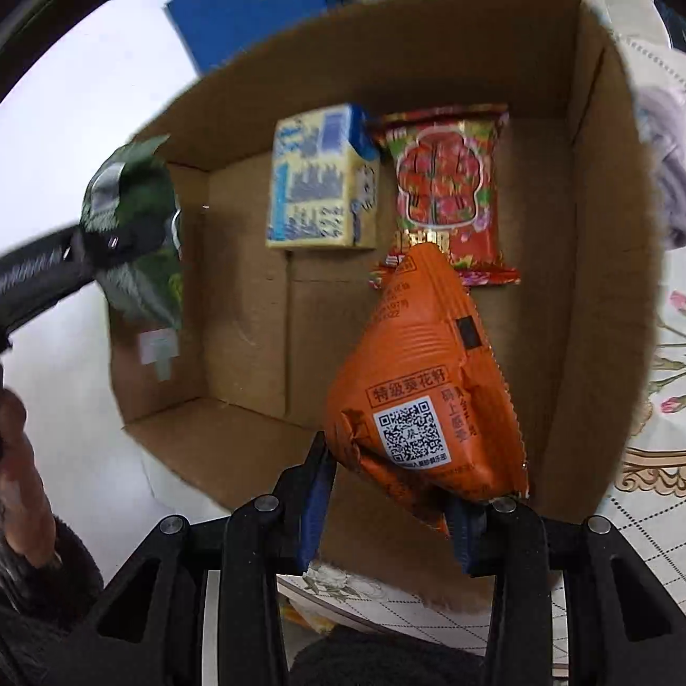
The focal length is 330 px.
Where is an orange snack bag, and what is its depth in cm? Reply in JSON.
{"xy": [422, 418], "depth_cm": 7.8}
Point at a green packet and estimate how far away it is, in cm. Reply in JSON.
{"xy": [138, 289], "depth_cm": 12.8}
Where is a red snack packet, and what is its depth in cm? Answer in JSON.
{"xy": [440, 149], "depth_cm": 14.3}
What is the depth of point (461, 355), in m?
0.085
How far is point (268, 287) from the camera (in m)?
0.246
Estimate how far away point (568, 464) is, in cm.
12.3
